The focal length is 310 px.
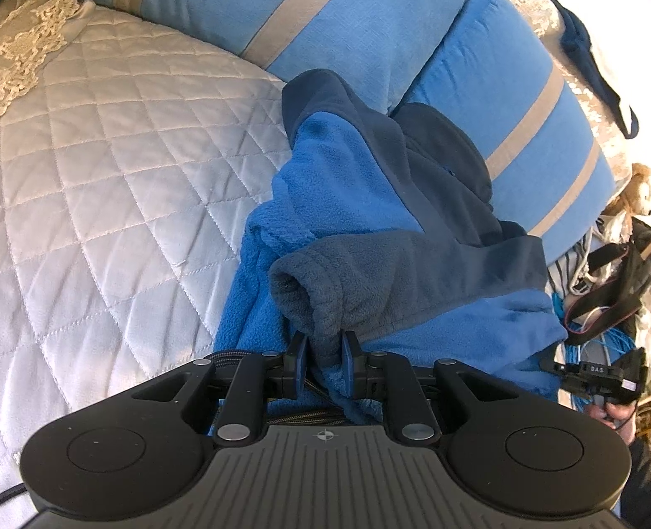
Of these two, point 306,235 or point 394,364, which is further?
point 306,235

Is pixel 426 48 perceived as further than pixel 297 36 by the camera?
Yes

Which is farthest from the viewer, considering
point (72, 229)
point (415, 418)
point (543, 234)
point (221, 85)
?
point (543, 234)

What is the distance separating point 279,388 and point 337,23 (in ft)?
1.162

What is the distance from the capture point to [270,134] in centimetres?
25.4

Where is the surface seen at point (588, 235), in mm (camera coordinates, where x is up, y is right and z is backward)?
(73, 654, -558)

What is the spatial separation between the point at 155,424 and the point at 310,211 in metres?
0.132

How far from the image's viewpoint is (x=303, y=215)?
0.535 feet

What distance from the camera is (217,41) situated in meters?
0.271

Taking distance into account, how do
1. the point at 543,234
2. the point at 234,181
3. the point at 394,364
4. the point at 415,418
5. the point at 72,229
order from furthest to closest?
1. the point at 543,234
2. the point at 234,181
3. the point at 72,229
4. the point at 394,364
5. the point at 415,418

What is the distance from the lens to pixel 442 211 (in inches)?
13.55

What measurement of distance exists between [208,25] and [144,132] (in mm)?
189

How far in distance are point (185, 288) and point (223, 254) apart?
0.032 m

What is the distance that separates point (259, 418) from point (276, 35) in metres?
0.359

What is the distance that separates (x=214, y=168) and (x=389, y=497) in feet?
0.684

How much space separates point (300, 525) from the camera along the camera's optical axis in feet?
0.115

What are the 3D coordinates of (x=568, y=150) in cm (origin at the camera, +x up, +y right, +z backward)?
(21.5, 45.5, -41.2)

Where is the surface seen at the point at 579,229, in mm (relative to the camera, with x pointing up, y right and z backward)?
(83, 601, -542)

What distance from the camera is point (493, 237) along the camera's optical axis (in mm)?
399

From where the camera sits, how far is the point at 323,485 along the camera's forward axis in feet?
0.144

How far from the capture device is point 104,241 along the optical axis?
12.8 cm

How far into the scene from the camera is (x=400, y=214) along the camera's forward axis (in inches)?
8.68

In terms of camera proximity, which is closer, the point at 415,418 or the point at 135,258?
the point at 415,418
